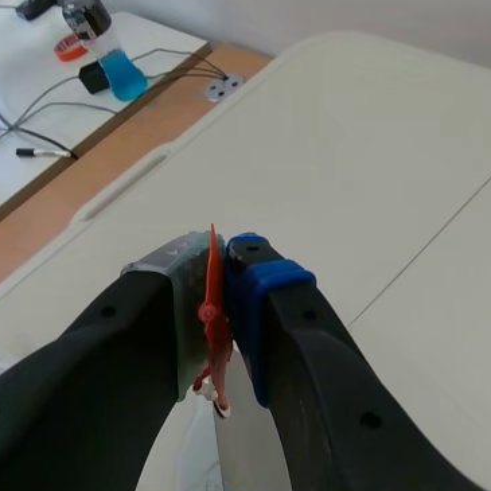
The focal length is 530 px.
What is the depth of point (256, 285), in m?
0.102
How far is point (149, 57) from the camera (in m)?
1.070
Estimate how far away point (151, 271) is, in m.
0.106
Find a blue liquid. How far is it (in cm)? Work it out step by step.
Pixel: (125, 77)
Opposite edges: (103, 56), (138, 95)
Size in the image = √((138 - 103)² + (95 - 56)²) = 52 px
True size ≈ 9.1 cm
Depth = focal length · true size / size in the image = 530 · 9.1 / 52 = 92.8 cm
